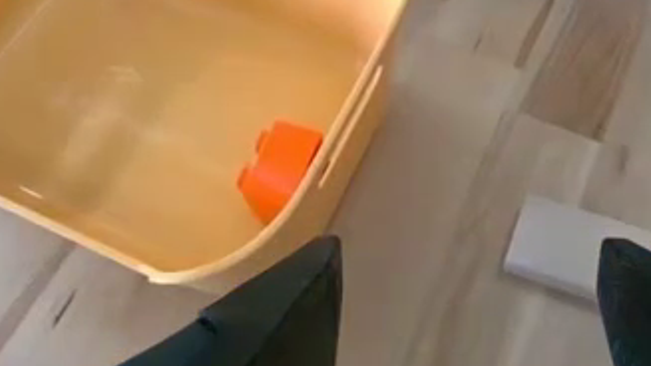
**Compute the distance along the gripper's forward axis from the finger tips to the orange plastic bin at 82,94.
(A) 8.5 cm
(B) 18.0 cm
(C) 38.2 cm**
(B) 18.0 cm

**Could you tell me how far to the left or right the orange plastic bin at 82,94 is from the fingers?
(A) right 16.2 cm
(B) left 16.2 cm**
(B) left 16.2 cm

